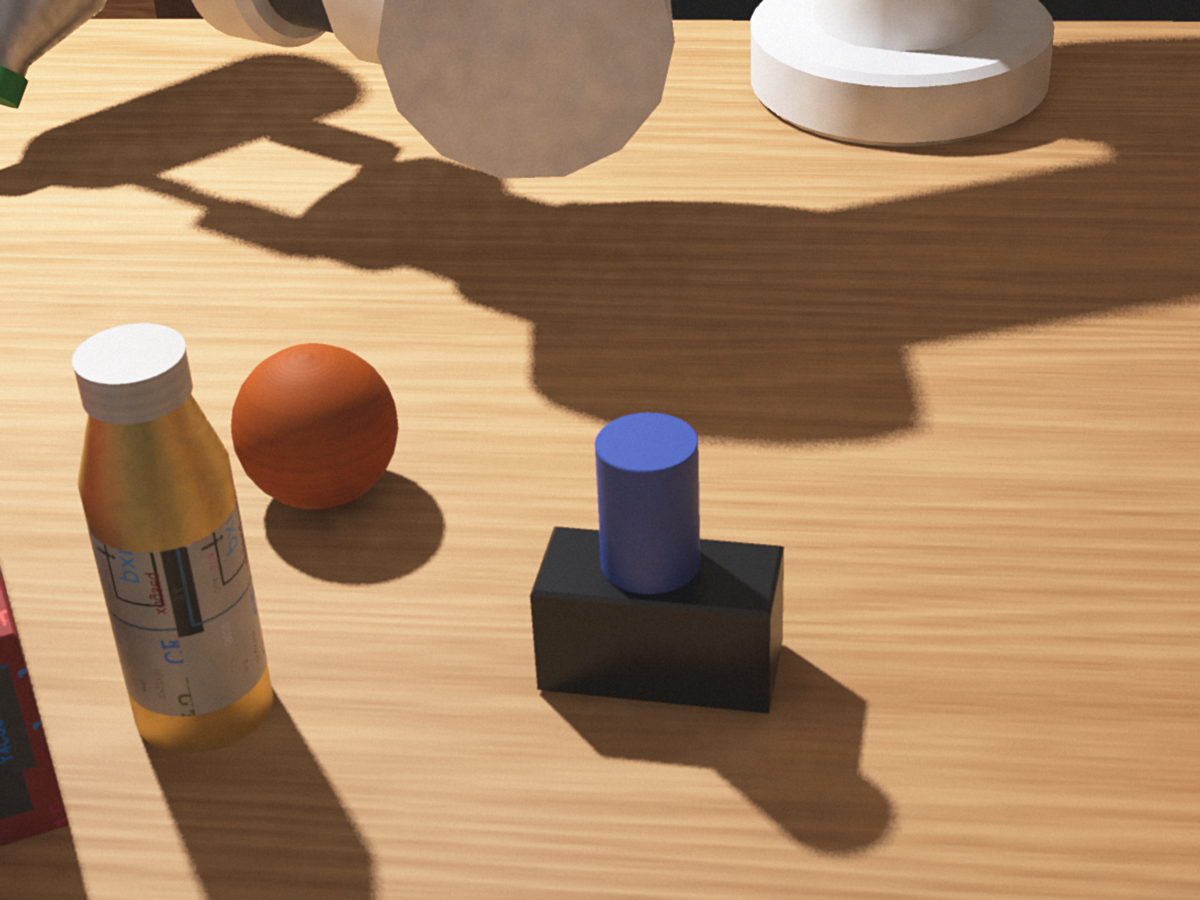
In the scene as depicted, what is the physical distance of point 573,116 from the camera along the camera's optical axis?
72.6cm

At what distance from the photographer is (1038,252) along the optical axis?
804 millimetres

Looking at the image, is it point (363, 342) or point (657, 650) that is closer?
point (657, 650)

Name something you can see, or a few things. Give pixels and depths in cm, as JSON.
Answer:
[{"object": "bottle", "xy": [169, 544], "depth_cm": 53.9}, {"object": "block", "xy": [660, 633], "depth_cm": 57.4}]

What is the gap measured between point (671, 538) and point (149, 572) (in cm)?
14.7

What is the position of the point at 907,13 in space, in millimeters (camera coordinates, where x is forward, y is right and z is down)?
(877, 138, -195)

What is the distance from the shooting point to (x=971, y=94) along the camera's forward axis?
0.872 metres

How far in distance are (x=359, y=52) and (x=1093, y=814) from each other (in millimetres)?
422

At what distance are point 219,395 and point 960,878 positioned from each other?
34.9 centimetres

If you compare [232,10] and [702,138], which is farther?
[702,138]

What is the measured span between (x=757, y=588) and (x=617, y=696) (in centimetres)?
5.7

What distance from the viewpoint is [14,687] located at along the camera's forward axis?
52.7cm

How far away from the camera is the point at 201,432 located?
1.764 ft

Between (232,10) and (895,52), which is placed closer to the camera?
(232,10)

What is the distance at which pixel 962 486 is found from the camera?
26.57 inches

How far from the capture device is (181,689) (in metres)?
0.568

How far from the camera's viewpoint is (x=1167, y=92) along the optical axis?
92.1 centimetres

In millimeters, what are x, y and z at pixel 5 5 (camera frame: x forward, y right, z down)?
(861, -261, -195)
